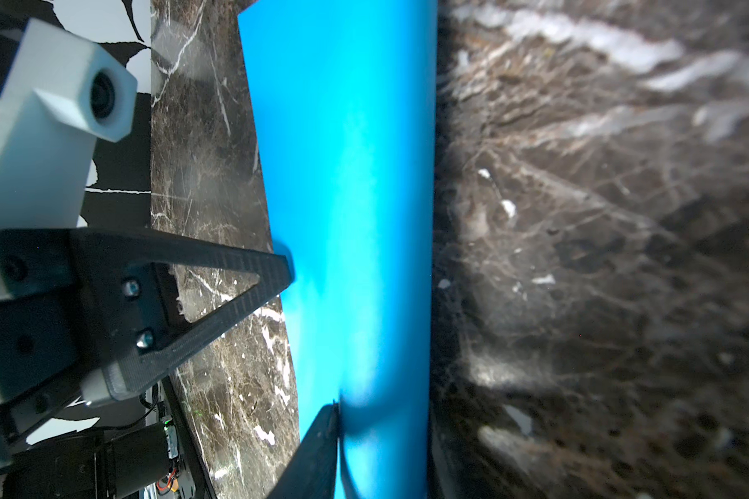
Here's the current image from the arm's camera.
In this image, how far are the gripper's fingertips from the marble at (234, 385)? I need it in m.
0.183
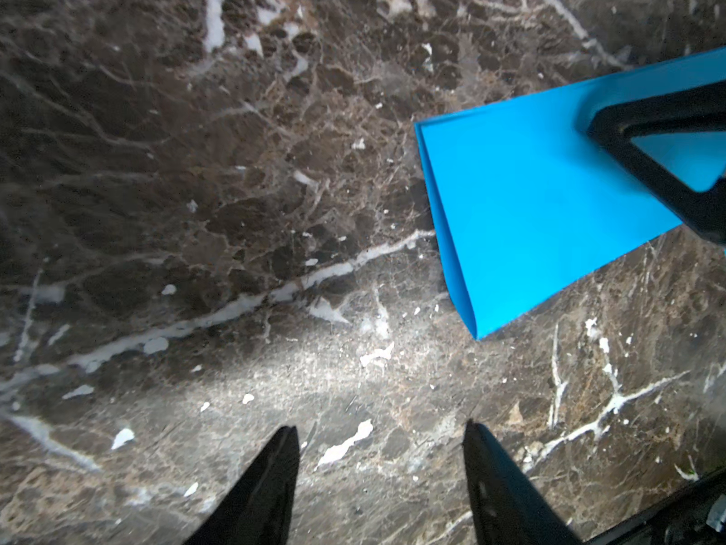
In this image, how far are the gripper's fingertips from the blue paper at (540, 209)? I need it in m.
0.148
